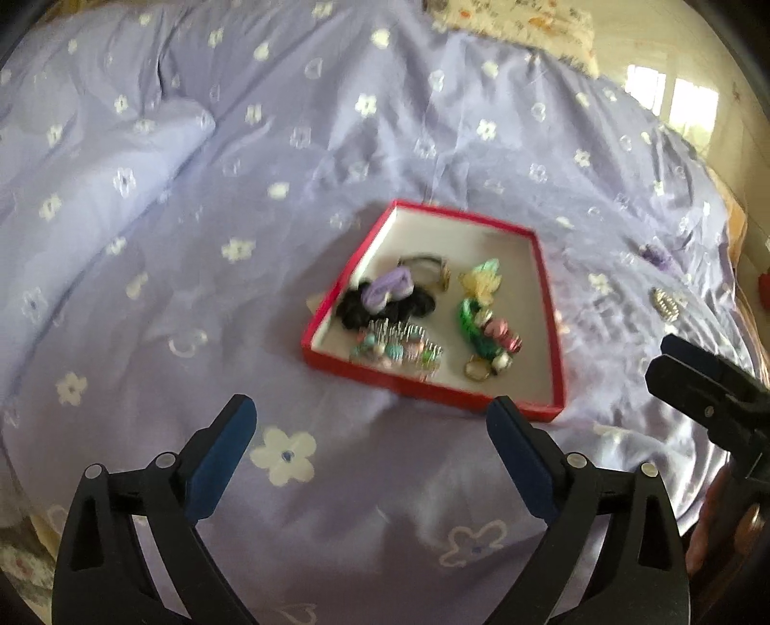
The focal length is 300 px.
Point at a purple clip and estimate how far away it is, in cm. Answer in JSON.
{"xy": [391, 287], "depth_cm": 26.7}
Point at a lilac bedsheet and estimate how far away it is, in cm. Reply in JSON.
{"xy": [367, 504], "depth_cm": 14.9}
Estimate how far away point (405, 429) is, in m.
0.196
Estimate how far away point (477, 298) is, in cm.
28.2
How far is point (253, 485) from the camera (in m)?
0.154
